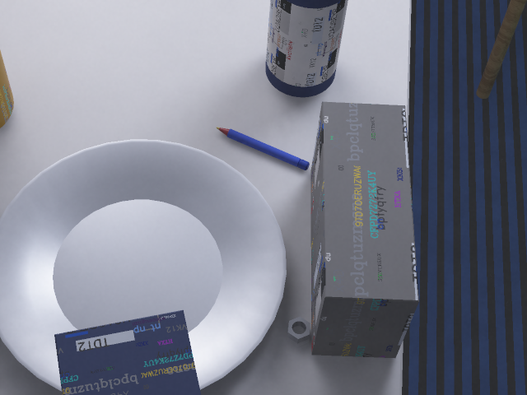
Input: how far is the nut at (301, 323) from the plate at (140, 253) in real life
Output: 13.7 cm
Input: distance from camera to the box at (361, 232)?
Output: 66.9 cm
Input: the depth at the nut at (301, 323)?
Output: 73.1 cm
